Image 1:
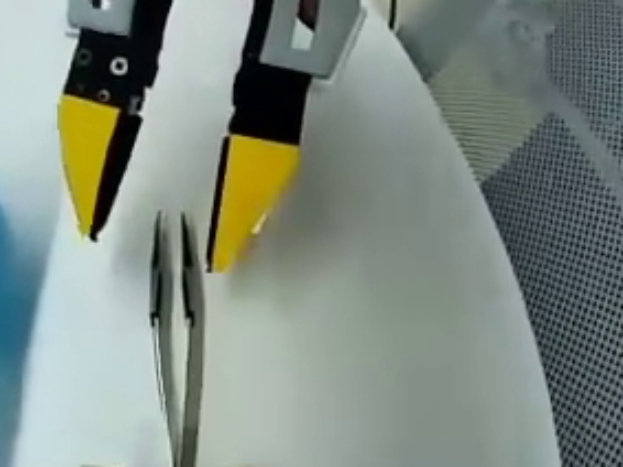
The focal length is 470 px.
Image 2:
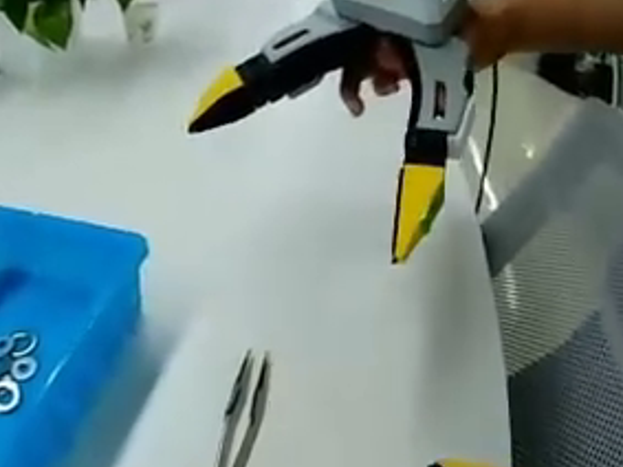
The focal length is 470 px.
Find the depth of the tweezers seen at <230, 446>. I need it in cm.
20.7 centimeters.

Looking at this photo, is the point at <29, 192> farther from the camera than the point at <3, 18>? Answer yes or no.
No.

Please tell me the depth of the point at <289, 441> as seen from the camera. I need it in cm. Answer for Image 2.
21.6 centimeters.

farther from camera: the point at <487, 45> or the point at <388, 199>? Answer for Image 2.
The point at <388, 199>.

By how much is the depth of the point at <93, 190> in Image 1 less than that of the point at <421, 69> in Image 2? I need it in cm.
12.0 centimeters.

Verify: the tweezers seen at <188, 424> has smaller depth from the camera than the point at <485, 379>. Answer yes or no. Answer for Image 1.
Yes.

